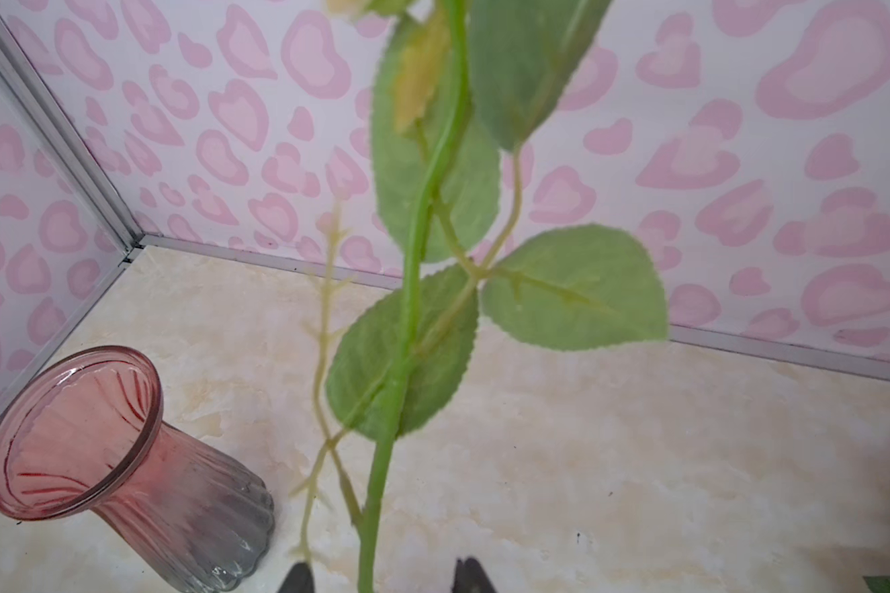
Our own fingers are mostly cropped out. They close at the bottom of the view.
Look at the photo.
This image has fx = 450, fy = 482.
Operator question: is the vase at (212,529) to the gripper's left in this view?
yes
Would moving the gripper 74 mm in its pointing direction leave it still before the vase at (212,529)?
yes
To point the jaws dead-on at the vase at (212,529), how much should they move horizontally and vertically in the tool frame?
left by 119 mm and down by 182 mm
